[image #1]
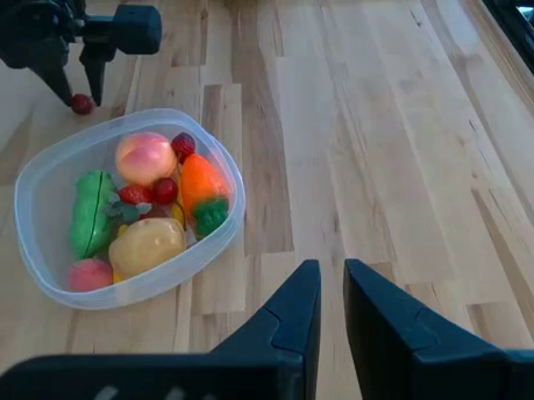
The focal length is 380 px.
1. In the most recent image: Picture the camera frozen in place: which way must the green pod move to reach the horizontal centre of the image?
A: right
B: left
A
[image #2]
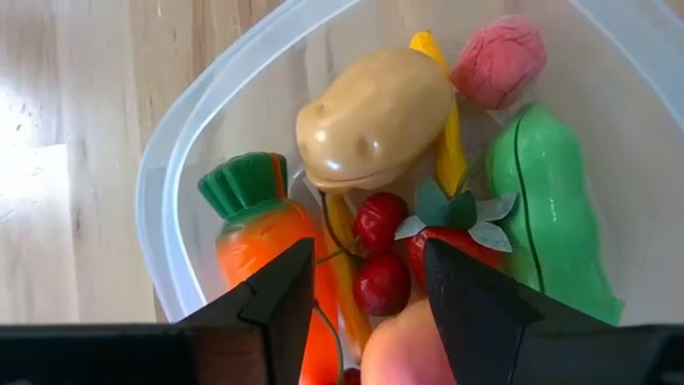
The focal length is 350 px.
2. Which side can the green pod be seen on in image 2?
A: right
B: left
A
